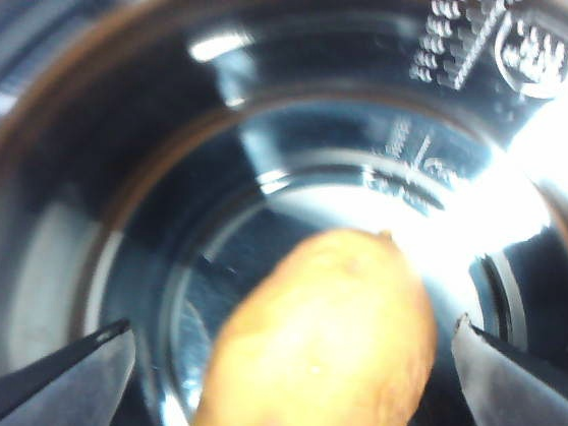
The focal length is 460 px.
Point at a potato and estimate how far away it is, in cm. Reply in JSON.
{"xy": [313, 356], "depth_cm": 11.5}
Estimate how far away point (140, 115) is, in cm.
15.4
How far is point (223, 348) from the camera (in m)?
0.12
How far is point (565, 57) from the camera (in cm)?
12.2
